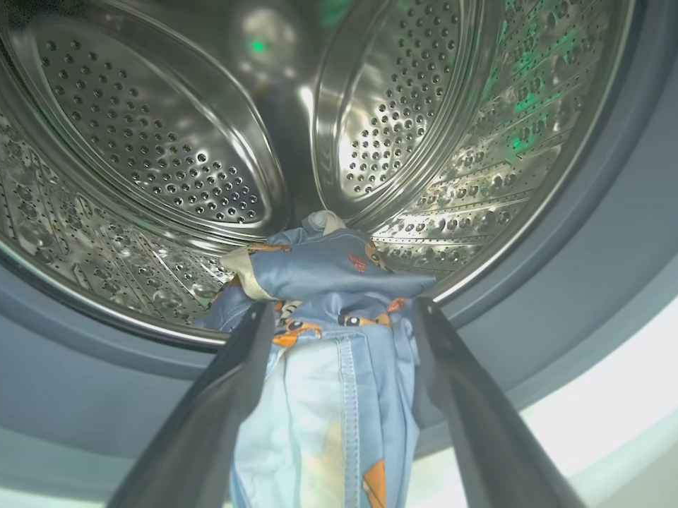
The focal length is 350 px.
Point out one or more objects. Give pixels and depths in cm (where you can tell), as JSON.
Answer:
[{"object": "perforated drum", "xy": [135, 140]}, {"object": "clothes", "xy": [325, 271]}, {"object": "grey gasket", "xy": [664, 211], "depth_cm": 13.2}]

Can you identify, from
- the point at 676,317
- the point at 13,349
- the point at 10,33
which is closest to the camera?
the point at 13,349

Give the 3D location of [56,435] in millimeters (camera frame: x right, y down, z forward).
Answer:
(-95, 61, 116)

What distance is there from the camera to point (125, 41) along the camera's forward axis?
0.308 m

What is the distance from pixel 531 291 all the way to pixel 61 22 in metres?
0.408

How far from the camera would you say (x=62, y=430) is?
11.8 cm

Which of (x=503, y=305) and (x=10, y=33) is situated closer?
(x=503, y=305)

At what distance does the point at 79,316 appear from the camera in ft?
0.525

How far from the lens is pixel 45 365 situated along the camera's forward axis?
0.425 feet

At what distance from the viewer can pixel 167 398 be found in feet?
0.524

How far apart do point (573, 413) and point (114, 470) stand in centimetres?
22.9

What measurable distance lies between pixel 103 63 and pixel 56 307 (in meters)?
0.264

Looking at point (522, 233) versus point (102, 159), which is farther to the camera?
point (102, 159)

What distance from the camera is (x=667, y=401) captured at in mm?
182

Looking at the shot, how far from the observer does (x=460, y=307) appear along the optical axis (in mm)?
203

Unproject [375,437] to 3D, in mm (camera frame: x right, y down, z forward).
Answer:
(13, 68, 129)

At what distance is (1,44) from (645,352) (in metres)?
0.486

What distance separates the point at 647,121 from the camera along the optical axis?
0.136 m
